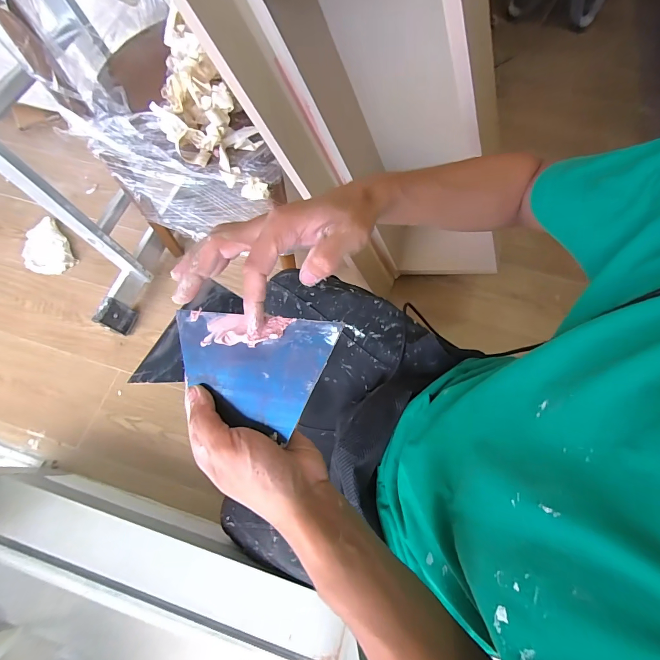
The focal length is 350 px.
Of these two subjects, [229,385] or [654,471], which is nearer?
[654,471]

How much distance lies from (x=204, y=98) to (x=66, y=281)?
72.9cm

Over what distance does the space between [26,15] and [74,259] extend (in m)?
0.671

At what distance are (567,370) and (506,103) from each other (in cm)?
132.0

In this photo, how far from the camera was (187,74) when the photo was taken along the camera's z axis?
1.782 ft

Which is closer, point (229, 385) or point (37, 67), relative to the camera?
point (229, 385)

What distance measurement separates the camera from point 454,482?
35.8 cm

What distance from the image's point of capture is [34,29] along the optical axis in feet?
1.599

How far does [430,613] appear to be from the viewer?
0.273m

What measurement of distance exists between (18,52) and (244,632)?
96.0 cm

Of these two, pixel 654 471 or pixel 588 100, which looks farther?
pixel 588 100

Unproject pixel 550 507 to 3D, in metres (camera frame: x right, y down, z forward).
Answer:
(0.138, 0.111, 0.218)

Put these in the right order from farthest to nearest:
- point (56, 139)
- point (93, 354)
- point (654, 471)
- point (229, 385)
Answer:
point (56, 139) > point (93, 354) > point (229, 385) > point (654, 471)

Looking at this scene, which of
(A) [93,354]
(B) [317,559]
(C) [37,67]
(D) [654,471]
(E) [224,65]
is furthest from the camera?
(A) [93,354]

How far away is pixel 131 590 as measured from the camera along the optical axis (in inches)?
23.04

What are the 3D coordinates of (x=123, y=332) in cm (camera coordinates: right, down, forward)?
(-54.9, 0.7, 92.7)

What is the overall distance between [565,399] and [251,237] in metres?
0.267

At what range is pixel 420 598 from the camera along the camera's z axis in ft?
0.911

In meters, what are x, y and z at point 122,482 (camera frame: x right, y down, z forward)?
(-0.476, 0.350, 0.797)

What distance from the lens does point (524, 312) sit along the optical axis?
95.4 cm

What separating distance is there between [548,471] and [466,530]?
0.112 metres

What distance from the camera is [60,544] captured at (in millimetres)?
603

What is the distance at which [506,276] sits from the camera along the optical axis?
3.239 ft
